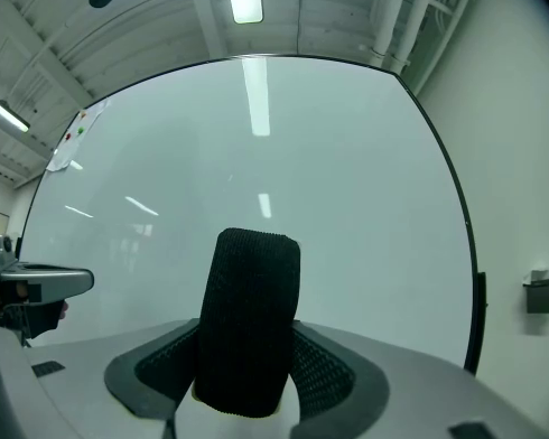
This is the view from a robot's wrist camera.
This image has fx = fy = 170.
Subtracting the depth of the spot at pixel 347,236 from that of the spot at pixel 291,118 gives six centimetres.
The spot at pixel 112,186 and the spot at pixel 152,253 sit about eighteen centimetres from each other.
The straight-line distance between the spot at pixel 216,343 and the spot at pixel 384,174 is thirty-one centimetres.
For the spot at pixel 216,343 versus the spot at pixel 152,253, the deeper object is the spot at pixel 152,253.
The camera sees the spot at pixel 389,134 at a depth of twenty-nine centimetres.
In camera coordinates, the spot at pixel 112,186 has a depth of twenty-four centimetres.
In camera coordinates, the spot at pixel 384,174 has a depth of twenty-six centimetres.
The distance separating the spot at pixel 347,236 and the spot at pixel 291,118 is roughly twenty-two centimetres.
